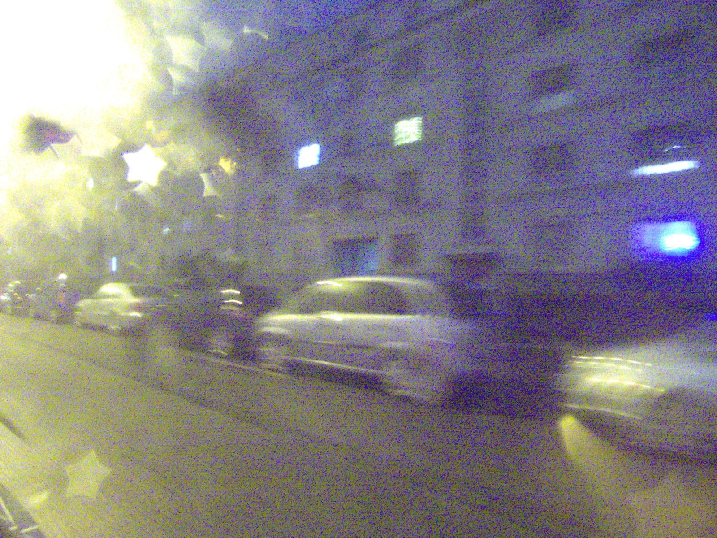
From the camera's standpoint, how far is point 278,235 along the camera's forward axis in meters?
27.9

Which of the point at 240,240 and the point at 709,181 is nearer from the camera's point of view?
the point at 709,181

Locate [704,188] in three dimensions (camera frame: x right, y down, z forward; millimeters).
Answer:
(10991, -2479, 14482)

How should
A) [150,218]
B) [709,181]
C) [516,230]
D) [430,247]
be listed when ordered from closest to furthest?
[709,181]
[516,230]
[430,247]
[150,218]

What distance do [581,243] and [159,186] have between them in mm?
34079

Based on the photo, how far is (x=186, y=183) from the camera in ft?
122

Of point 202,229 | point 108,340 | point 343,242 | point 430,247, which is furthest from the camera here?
point 202,229

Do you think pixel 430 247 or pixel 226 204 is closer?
pixel 430 247

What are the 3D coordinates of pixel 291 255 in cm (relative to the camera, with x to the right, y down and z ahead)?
(-410, -82, 2709)

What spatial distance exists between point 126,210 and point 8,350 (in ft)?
127

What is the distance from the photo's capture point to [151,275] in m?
38.8

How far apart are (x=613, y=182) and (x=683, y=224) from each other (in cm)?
254

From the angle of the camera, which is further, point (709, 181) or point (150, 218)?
point (150, 218)

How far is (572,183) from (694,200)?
3.83 m

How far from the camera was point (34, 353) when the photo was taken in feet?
27.1

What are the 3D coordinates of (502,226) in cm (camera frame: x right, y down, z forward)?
(598, -170, 1872)

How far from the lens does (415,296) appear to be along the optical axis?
220 inches

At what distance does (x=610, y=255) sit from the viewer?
16.1 meters

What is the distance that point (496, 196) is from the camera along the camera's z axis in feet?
62.3

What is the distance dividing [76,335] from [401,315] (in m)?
9.64

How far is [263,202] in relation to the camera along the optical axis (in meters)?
29.3

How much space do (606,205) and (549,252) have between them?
2554mm

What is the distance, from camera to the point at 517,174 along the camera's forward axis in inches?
721
